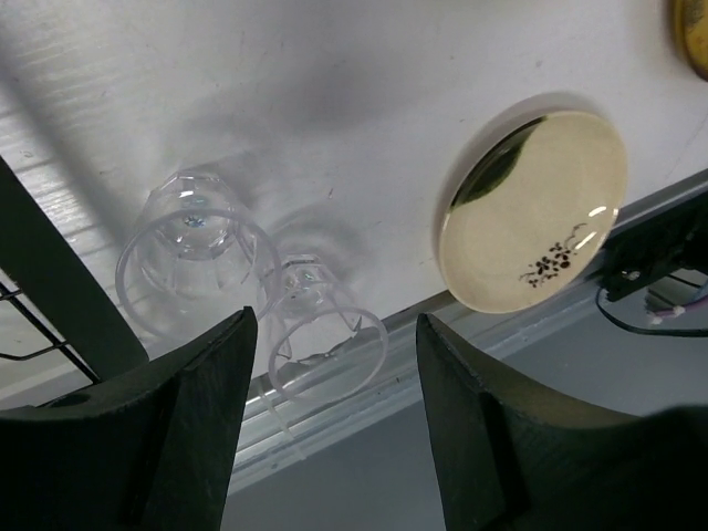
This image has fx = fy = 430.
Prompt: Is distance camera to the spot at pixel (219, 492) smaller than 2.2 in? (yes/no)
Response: no

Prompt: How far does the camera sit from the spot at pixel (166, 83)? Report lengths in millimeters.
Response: Somewhere near 197 mm.

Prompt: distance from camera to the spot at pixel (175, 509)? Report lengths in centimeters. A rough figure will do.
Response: Close to 9 cm.

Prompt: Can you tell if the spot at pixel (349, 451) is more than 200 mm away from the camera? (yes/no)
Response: yes

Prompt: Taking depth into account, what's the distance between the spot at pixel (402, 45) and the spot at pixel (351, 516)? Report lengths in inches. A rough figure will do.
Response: Looks like 17 in.

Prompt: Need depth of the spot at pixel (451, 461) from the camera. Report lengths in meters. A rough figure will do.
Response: It's 0.10 m away.

